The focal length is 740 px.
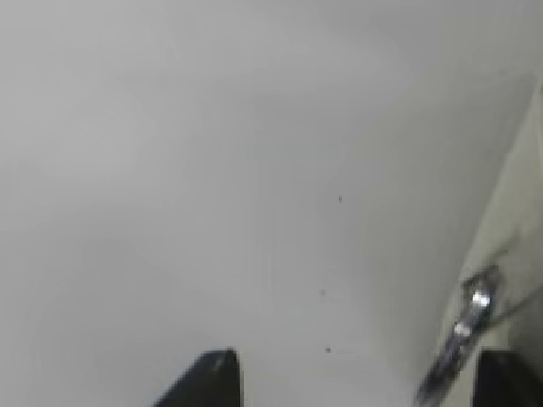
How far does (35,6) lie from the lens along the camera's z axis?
0.379m

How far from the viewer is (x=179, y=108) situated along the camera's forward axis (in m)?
0.331

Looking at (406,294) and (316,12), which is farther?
(316,12)

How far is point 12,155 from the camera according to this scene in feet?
1.094

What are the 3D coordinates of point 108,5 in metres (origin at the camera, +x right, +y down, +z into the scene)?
(-0.079, -0.096, 0.371)

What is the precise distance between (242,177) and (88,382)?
97mm

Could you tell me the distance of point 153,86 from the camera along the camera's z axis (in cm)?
33.9

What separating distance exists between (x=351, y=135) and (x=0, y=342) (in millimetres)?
156

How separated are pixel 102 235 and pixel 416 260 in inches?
4.92

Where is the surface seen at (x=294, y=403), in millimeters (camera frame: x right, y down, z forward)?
(8, 68, 255)

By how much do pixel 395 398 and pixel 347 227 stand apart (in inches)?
2.70

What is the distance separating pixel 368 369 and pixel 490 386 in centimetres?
15.7

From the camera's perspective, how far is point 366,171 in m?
0.297

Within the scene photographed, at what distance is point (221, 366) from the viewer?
0.109m

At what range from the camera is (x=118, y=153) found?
1.062ft

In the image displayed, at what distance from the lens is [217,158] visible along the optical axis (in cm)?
31.4

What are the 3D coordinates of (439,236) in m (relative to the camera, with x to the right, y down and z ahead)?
(0.063, 0.013, 0.277)

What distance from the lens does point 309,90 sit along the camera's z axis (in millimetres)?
323

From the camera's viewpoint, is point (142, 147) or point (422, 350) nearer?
point (422, 350)

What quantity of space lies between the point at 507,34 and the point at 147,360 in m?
0.203

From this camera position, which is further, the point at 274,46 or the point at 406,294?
the point at 274,46
